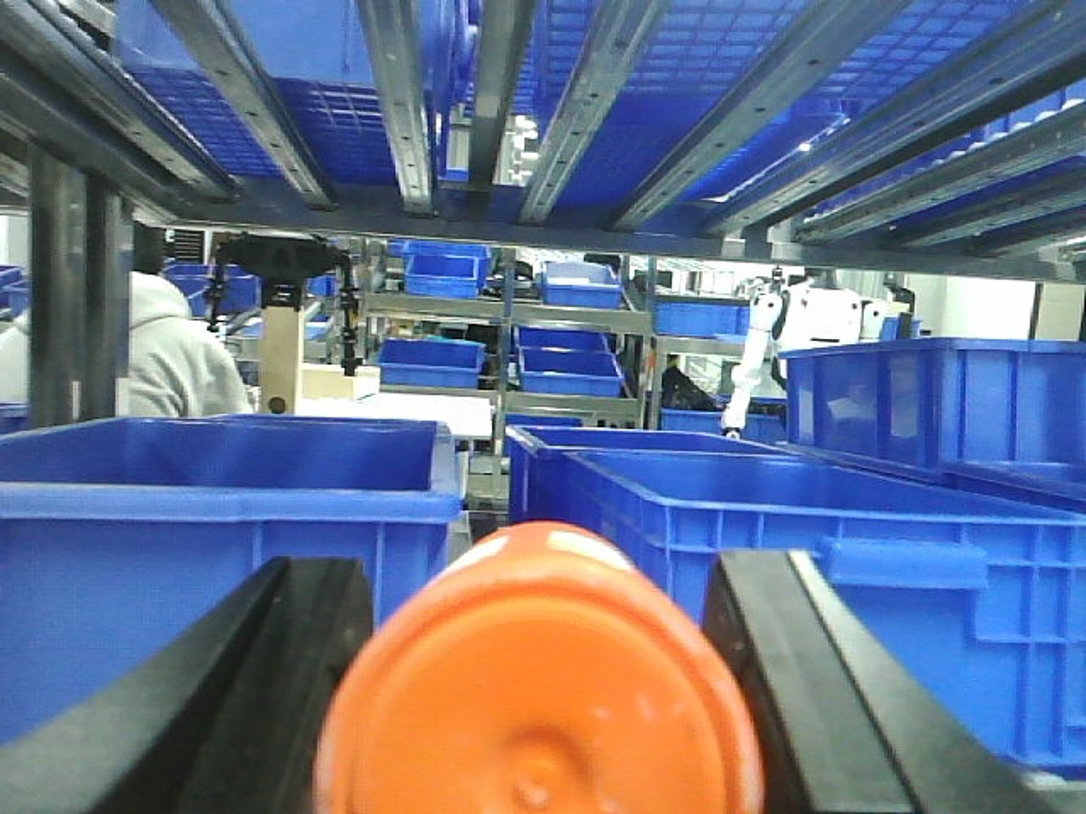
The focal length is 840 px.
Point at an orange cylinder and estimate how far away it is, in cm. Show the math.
Pixel: (537, 682)
Endpoints: (350, 668), (727, 668)
Size in pixels = 727 - 350 = 377 px
True size ≈ 3.7 cm
Depth = focal length * true size / size in pixels = 840 * 3.7 / 377 = 8.2 cm
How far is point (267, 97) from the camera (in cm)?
74.9
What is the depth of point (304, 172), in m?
0.99
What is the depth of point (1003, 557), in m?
0.54
